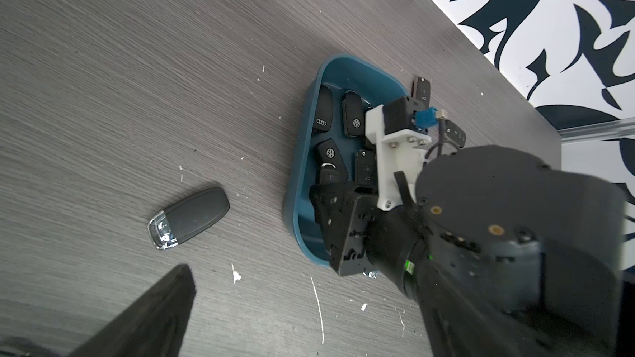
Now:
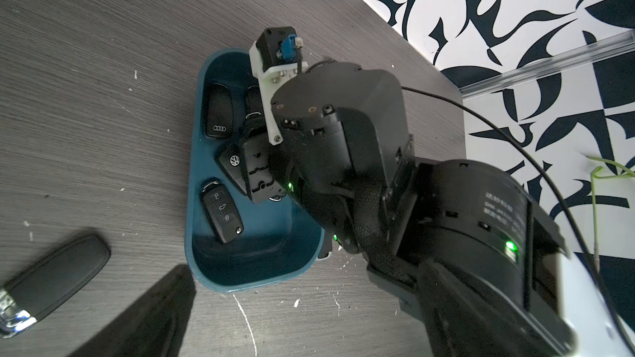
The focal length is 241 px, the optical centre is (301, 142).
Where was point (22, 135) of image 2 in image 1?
[188, 102]
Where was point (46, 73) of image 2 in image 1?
[207, 59]
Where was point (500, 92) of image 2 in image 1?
[616, 141]
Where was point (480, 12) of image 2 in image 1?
[598, 46]
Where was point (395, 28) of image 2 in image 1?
[487, 56]
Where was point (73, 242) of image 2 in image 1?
[208, 190]
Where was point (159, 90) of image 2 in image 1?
[277, 83]
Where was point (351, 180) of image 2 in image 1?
moved
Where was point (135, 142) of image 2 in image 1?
[255, 122]
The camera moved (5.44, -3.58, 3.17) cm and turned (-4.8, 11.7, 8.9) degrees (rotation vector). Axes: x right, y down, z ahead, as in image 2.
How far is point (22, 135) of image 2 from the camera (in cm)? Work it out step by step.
Same point in image 1: (188, 102)
Lens distortion: small
Without the rotation = (188, 102) rotated by (4.8, -11.7, -8.9) degrees = (111, 99)
Parallax in x = 111 − 22 = 89 px
Pixels from centre = 111 − 301 = -190 px
Depth = (focal length × move right − pixels from centre × move ahead) / parallax = (241 × 5.44 − (-190) × 3.17) / 89 = (1311.04 − (-602.3)) / 89 = 1913.34 / 89 = 21.5 cm
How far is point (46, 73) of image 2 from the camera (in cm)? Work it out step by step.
Same point in image 1: (207, 59)
Lens distortion: small
Without the rotation = (207, 59) rotated by (4.8, -11.7, -8.9) degrees = (124, 47)
Parallax in x = 124 − 46 = 78 px
Pixels from centre = 124 − 301 = -177 px
Depth = (focal length × move right − pixels from centre × move ahead) / parallax = (241 × 5.44 − (-177) × 3.17) / 78 = (1311.04 − (-561.09)) / 78 = 1872.13 / 78 = 24.0 cm
